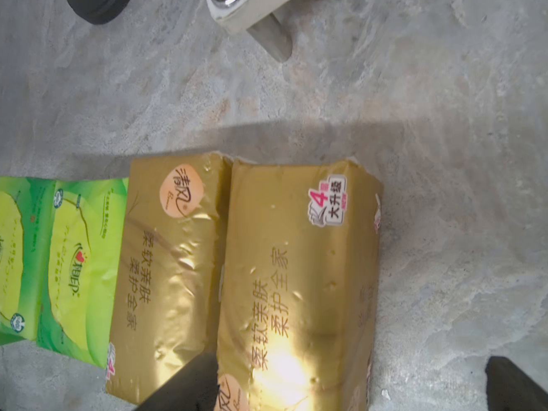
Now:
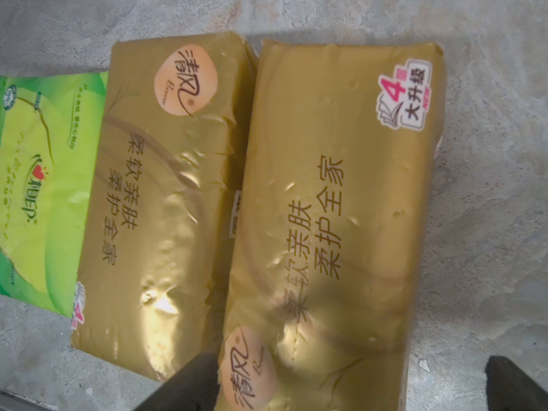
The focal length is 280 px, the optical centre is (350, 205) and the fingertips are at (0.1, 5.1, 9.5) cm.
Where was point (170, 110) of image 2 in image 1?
[170, 214]
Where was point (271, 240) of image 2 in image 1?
[243, 309]
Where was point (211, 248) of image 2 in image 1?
[204, 312]
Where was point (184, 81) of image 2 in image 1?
[180, 192]
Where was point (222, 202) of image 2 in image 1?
[212, 277]
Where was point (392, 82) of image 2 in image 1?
[318, 193]
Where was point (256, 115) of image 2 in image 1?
[230, 214]
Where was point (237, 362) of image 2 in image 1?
[223, 401]
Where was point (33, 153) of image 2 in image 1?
[76, 242]
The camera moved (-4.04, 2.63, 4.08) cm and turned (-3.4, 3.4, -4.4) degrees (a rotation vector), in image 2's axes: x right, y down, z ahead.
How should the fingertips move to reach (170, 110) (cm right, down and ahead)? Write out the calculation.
Match in image 1: (170, 214)
Lens distortion: small, but non-square pixels can throw off triangulation
Depth by eye ≈ 13.1 cm
Right of the camera ≈ -8.5 cm
Down from the camera ≈ -4.2 cm
From the fingertips = (right, down, depth) - fingertips = (-8.5, -4.2, 13.1) - (0.1, 5.1, 9.5) = (-8.6, -9.3, 3.6) cm
If I closed now, would that point be between the fingertips? no
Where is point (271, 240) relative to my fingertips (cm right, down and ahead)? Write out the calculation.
Match in image 1: (243, 309)
Lens distortion: small
Corrected for the turn = (243, 309) rotated by (3.4, -3.4, 4.4) degrees = (219, 284)
Shift in x = 219 - 271 = -52 px
Pixels from centre = 219 - 350 = -131 px
Depth = (focal length * move right - pixels from centre * move ahead) / shift = (280 * (-4.04) - (-131) * 4.08) / (-52) = (-1131.2 - (-534.48)) / (-52) = -596.72 / (-52) = 11.5 cm
Right of the camera = (x - centre x) * depth / focal length = (271 - 350) * 11.5 / 280 = -3.2 cm
Down from the camera = (y - centre y) * depth / focal length = (240 - 205) * 11.5 / 280 = 1.4 cm
From the fingertips = (right, down, depth) - fingertips = (-3.2, 1.4, 11.5) - (0.1, 5.1, 9.5) = (-3.3, -3.7, 2.0) cm
If I closed now, would that point be between the fingertips? no
